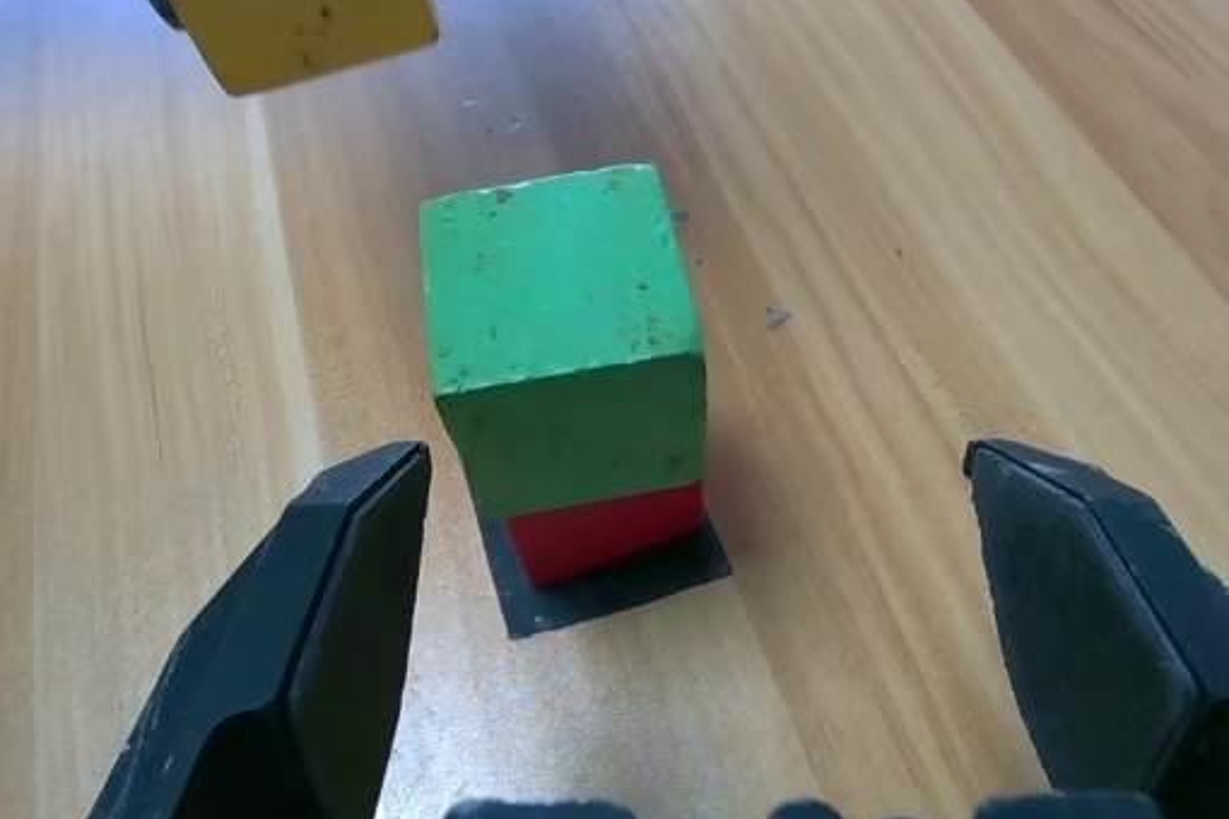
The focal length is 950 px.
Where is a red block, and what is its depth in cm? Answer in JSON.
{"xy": [606, 531], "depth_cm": 18.4}
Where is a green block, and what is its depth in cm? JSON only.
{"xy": [567, 345], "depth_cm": 13.2}
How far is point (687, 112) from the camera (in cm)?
27.1
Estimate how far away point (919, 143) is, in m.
0.26
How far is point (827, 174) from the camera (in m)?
0.25
